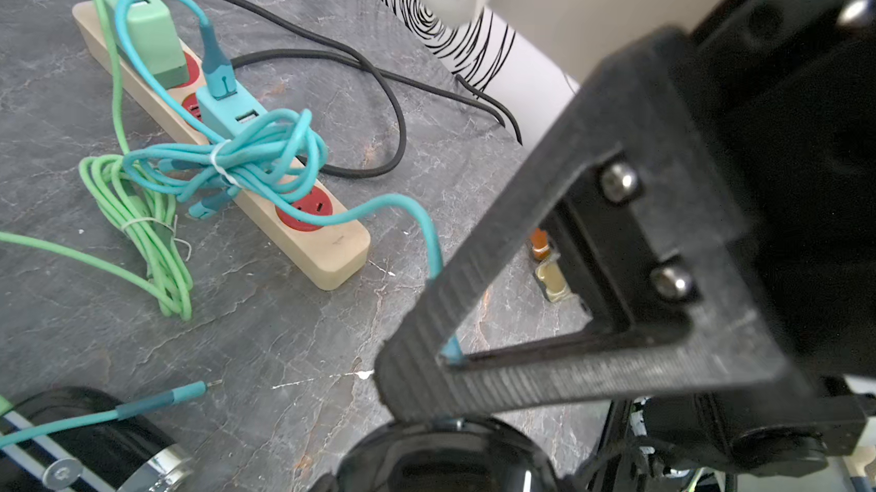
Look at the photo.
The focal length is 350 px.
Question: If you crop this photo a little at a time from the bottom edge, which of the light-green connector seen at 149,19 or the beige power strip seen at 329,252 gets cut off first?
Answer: The beige power strip.

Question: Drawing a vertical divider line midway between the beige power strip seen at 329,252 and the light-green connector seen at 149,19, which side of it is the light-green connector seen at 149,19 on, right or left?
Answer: Left.

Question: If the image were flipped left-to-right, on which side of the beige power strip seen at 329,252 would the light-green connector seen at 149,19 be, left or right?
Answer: Right.

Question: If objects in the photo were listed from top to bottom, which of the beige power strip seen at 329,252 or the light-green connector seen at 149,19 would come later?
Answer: The beige power strip.

